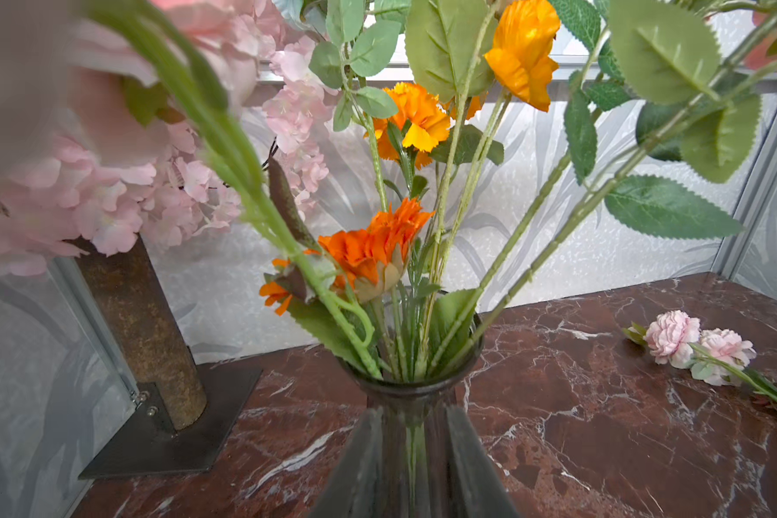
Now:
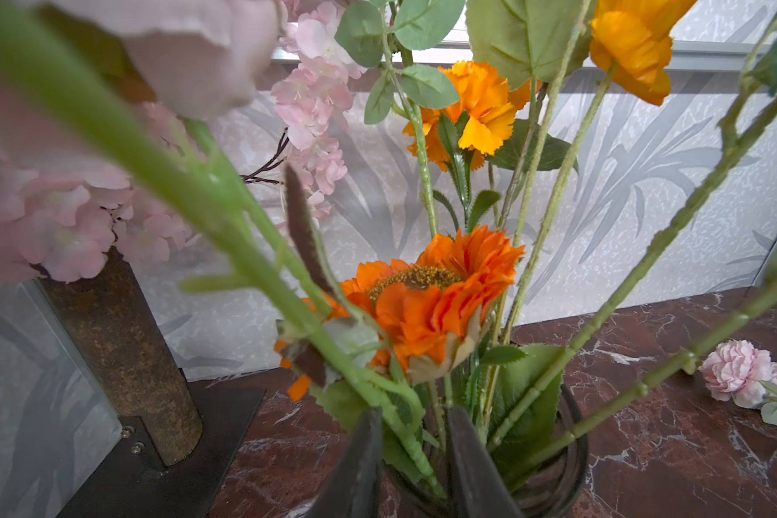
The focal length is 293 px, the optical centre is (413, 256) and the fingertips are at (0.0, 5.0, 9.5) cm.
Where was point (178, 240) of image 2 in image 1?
[187, 230]
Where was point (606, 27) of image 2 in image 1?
[493, 58]
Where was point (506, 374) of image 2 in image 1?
[440, 313]
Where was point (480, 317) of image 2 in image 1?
[401, 253]
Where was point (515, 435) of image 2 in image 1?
[445, 357]
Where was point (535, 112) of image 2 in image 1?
[461, 120]
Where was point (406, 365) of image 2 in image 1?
[353, 287]
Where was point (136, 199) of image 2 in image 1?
[156, 194]
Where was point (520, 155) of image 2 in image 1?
[450, 150]
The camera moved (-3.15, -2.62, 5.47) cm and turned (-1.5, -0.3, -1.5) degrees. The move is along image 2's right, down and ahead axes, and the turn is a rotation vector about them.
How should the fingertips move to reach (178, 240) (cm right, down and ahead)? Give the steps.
Match in image 1: (187, 230)
Lens distortion: small
With the camera's turn undone = (187, 230) rotated by (1.5, 0.3, 1.5) degrees = (190, 216)
Disparity in y = 216 - 240 = -24 px
Pixels from centre = 216 - 256 = -40 px
Depth = (focal length * move down - pixels from centre * move ahead) / disparity = (293 * (-2.62) - (-40) * 5.47) / (-24) = (-767.66 - (-218.8)) / (-24) = -548.86 / (-24) = 22.9 cm
Right of the camera = (x - centre x) * depth / focal length = (178 - 413) * 22.9 / 293 = -18.4 cm
Down from the camera = (y - centre y) * depth / focal length = (240 - 256) * 22.9 / 293 = -1.3 cm
From the fingertips = (right, down, depth) - fingertips = (-18.4, -1.3, 22.9) - (0.0, 5.0, 9.5) = (-18.4, -6.3, 13.4) cm
Is that point where the fingertips would close? no
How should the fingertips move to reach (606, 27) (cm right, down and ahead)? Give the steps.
Match in image 1: (493, 58)
Lens distortion: small
With the camera's turn undone = (493, 58) rotated by (1.5, 0.3, 1.5) degrees = (501, 49)
Disparity in x = 501 - 606 = -105 px
Pixels from centre = 501 - 413 = 88 px
Depth = (focal length * move right - pixels from centre * move ahead) / disparity = (293 * (-3.15) - 88 * 5.47) / (-105) = (-922.95 - 481.36) / (-105) = -1404.31 / (-105) = 13.4 cm
Right of the camera ≈ 8.9 cm
Down from the camera ≈ -9.9 cm
From the fingertips = (right, down, depth) - fingertips = (8.9, -9.9, 13.4) - (0.0, 5.0, 9.5) = (8.9, -14.9, 3.9) cm
Is that point where the fingertips would close? no
